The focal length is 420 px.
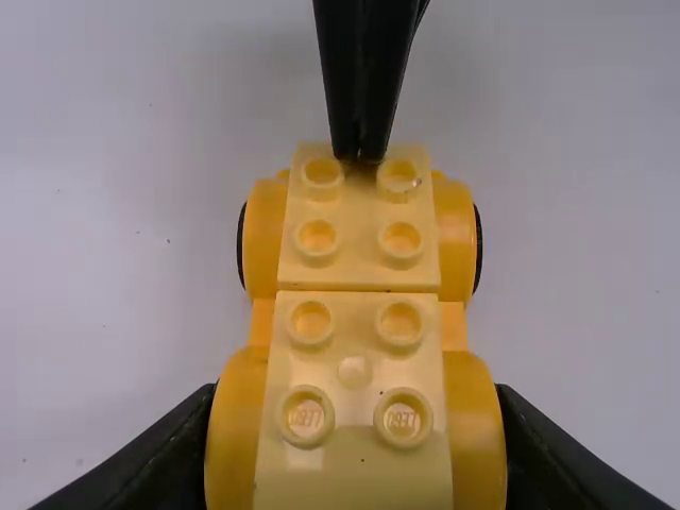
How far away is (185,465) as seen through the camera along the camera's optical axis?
73mm

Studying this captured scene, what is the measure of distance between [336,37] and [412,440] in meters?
0.07

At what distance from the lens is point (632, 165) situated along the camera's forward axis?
0.14m

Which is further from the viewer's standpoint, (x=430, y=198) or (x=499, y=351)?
(x=499, y=351)

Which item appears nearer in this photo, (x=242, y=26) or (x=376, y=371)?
(x=376, y=371)

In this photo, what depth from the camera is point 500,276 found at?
0.12m

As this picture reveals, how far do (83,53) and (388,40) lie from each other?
0.17 metres

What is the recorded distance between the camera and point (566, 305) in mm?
120

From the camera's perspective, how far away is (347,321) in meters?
0.08

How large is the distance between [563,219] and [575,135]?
0.130ft

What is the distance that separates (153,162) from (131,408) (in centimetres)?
8.5

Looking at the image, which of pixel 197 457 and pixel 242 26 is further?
pixel 242 26

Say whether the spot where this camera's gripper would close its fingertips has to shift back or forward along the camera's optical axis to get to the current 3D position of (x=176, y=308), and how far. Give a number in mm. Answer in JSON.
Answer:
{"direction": "forward", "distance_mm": 26}

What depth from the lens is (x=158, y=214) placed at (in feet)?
0.45

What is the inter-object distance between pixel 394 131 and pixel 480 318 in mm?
76

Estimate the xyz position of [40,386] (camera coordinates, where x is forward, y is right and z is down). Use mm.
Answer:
(111, -83, 34)

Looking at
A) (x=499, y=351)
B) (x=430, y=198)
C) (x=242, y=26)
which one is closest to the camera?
(x=430, y=198)

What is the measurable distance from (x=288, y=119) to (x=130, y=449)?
125 mm

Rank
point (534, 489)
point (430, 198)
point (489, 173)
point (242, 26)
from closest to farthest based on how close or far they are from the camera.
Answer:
point (534, 489) → point (430, 198) → point (489, 173) → point (242, 26)

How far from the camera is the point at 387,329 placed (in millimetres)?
78

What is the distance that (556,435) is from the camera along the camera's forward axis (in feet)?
0.23

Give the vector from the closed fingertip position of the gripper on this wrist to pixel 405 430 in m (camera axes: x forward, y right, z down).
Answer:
(-0.025, 0.009, -0.005)

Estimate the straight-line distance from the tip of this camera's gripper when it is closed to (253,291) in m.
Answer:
0.04

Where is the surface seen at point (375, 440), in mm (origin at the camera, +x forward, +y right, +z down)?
(69, 4, 30)

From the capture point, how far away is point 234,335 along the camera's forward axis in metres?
0.12

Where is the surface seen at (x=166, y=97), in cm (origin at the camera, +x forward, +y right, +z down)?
(16.4, -7.3, -6.4)

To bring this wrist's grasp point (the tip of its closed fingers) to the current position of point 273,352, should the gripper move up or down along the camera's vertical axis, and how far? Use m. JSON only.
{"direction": "up", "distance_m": 0.017}
